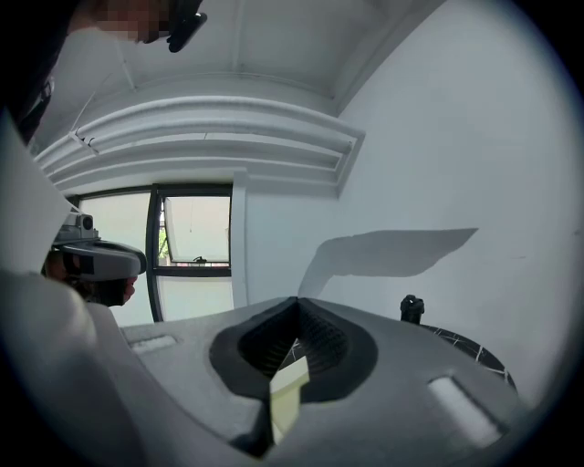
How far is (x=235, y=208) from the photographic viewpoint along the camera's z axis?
1.12 meters

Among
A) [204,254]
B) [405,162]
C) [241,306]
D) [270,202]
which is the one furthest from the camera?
[204,254]

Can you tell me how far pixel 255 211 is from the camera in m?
1.20

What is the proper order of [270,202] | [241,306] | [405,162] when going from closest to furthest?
[405,162]
[241,306]
[270,202]

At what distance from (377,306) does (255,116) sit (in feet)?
5.86

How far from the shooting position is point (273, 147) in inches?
48.00

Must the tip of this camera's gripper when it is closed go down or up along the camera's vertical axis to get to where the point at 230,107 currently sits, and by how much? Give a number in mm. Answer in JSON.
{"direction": "up", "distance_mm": 877}

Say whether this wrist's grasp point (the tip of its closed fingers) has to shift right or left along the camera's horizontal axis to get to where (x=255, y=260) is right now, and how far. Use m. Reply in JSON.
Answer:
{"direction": "left", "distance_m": 0.329}

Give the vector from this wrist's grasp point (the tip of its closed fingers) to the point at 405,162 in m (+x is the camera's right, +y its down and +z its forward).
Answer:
(0.729, -0.491, 0.604)

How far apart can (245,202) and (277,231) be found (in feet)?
1.28

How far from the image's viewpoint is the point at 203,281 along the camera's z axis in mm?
1239

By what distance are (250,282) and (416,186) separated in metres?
1.39

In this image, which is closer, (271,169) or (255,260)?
(255,260)

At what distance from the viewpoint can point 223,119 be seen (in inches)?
32.12

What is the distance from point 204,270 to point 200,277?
0.370 feet

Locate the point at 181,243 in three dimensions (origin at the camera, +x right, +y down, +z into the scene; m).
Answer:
(-1.352, 0.173, 1.358)

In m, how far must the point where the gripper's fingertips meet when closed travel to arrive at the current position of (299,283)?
1.20

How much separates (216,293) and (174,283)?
1.566ft

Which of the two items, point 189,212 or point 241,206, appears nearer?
point 241,206

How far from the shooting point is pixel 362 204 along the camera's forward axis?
3.699ft

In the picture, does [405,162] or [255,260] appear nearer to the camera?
[405,162]

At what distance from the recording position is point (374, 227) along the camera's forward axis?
1.00 meters

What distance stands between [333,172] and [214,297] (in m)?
1.93

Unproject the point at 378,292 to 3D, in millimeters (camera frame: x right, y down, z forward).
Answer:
(649, 494, 933)

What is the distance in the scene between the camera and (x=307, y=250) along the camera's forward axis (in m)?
1.29

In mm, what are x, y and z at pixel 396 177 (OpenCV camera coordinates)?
(694, -358, 791)

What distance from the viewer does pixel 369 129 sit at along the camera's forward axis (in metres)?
0.96
